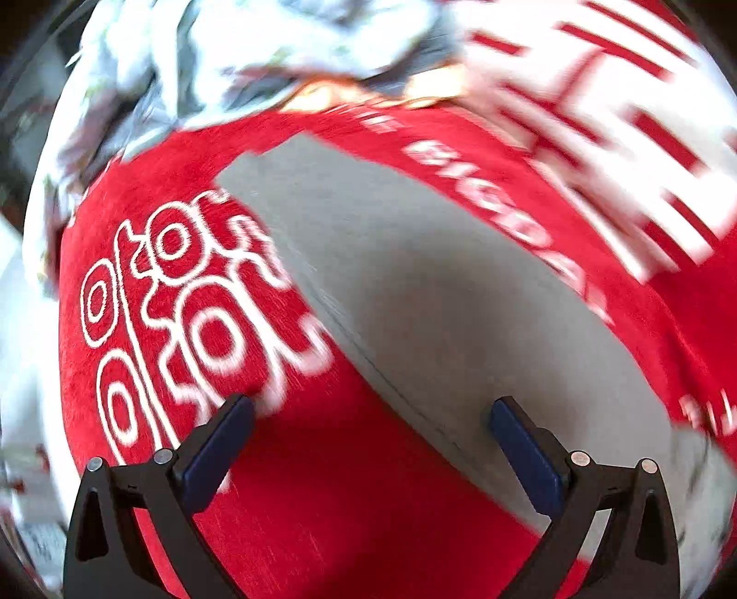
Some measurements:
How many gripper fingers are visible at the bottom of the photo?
Two gripper fingers are visible.

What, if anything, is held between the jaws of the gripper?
Nothing appears to be held

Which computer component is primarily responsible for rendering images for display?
The graphics processing unit

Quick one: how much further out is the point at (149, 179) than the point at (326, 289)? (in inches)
It's 1.3 inches deeper.

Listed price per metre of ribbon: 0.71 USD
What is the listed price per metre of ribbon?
The listed price is 0.71 USD per metre of ribbon.

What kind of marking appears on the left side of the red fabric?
It bears a white outlined design with rounded, ring-like shapes.

